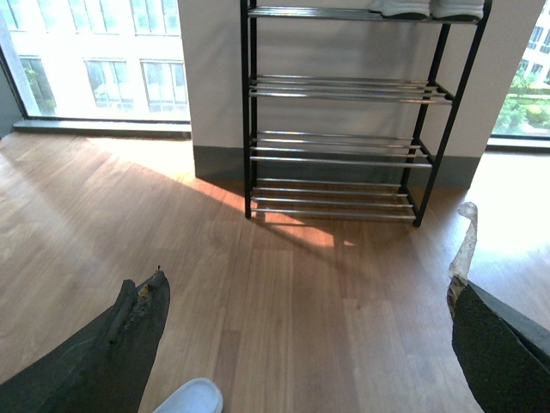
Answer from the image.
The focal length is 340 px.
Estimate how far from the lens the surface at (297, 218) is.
990 millimeters.
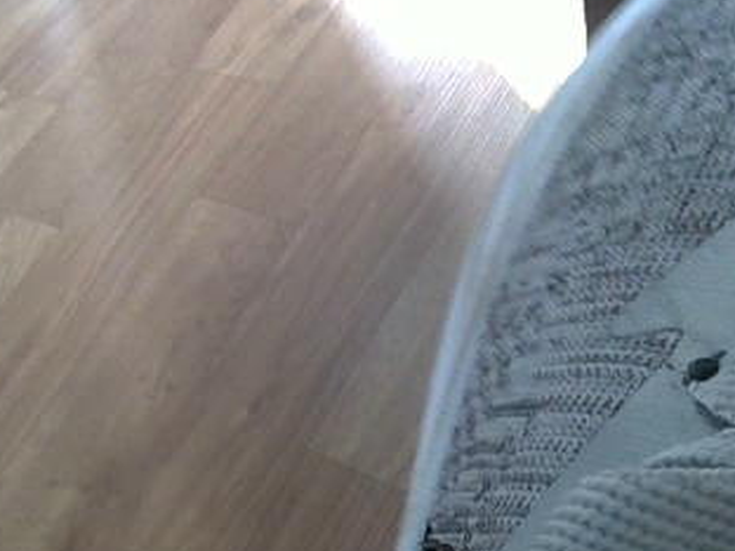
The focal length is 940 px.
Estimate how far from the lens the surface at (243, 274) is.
746 millimeters.
